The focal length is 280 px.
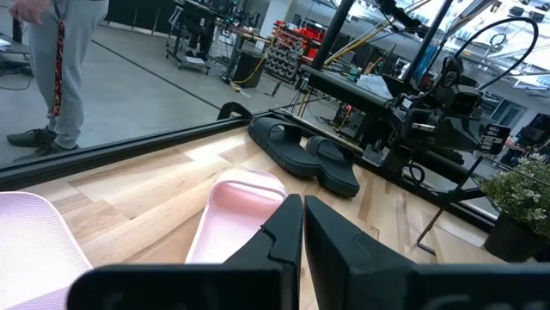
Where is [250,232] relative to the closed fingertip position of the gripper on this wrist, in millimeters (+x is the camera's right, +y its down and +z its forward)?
(-43, 72, 229)

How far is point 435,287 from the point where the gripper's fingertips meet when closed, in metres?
0.07

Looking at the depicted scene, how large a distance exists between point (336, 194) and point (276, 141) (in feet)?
0.51

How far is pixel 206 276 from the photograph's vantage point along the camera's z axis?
0.03m

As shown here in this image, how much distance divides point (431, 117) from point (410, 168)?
21.5 cm

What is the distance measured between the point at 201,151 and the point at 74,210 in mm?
211

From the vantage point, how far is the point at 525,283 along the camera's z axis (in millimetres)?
35

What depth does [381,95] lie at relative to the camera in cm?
101.9

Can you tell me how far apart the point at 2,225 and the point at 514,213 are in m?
0.77

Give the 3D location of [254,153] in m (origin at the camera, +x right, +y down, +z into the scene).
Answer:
(-0.043, -0.008, 0.527)

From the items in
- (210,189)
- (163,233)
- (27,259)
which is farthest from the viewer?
(210,189)

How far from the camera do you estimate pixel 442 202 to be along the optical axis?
2.189ft

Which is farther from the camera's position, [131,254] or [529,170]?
[529,170]

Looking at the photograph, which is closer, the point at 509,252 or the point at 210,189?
the point at 210,189

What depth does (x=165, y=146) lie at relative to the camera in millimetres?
428

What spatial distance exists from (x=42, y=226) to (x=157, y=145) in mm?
194

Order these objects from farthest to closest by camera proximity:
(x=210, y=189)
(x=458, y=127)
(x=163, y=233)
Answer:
1. (x=458, y=127)
2. (x=210, y=189)
3. (x=163, y=233)

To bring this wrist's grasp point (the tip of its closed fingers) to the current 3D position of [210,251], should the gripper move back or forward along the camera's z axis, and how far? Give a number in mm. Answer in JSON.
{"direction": "forward", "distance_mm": 184}

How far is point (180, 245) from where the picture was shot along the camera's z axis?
0.29m

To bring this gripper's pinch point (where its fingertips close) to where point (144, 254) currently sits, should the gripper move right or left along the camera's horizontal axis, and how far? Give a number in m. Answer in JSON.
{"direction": "left", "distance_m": 0.136}

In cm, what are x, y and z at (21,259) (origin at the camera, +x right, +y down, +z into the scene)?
(-20.3, 8.0, 21.8)

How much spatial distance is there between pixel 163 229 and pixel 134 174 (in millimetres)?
99

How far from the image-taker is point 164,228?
0.30 m

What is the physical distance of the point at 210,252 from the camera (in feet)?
0.95

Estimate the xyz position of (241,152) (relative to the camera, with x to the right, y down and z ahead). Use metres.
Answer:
(-0.066, -0.009, 0.506)

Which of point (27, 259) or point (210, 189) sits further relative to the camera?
point (210, 189)

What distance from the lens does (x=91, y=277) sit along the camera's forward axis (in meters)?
0.04
